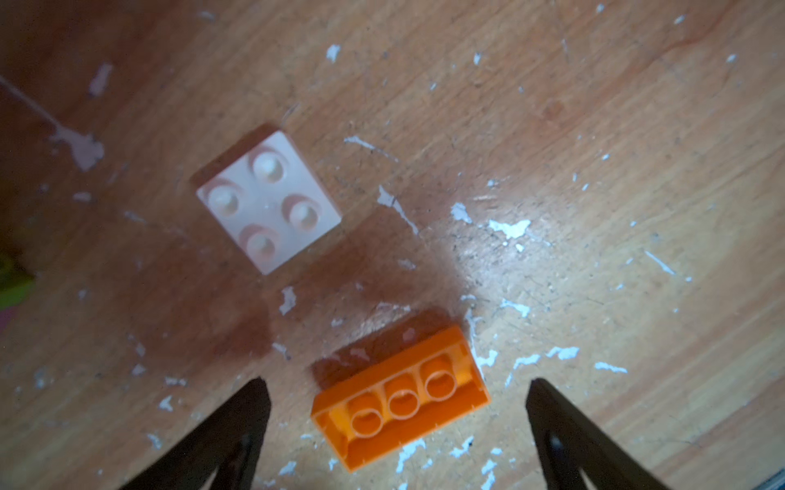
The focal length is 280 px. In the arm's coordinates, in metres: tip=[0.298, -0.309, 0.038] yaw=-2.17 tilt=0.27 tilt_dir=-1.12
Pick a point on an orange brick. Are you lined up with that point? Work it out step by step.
Orange brick: pixel (399, 400)
Going straight down, the gripper lands at: (393, 369)
Offset right in the picture ≈ 0.002 m
Offset up in the picture ≈ -0.014 m
Picture right, in the arm's axes = (cos(yaw), sin(yaw)) = (cos(-2.17), sin(-2.17)) = (-0.564, -0.826)
Picture up, in the arm's axes = (-sin(yaw), cos(yaw)) = (0.826, -0.564)
Move = offset right * picture right + offset up * picture up = 0.002 * (-0.564, -0.826) + (-0.014) * (0.826, -0.564) = (-0.013, 0.006) m
Goal = tip + move = (0.298, -0.309) + (-0.013, 0.006) = (0.285, -0.303) m
Length of the move = sqrt((-0.013)^2 + 0.006^2) = 0.014 m
Lined up (within 0.02 m)? 0.014 < 0.02, so yes
